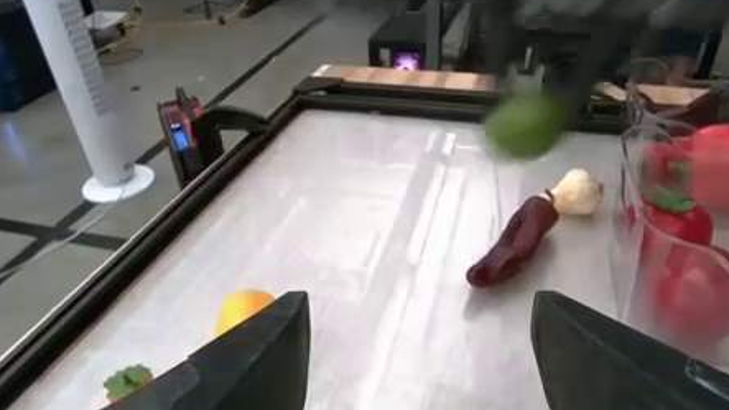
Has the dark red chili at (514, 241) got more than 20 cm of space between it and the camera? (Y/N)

Y

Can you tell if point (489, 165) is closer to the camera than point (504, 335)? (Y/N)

N

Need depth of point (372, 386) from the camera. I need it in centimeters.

around 37.3 cm

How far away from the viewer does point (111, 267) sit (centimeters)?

around 47.8 cm

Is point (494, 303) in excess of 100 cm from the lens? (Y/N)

N

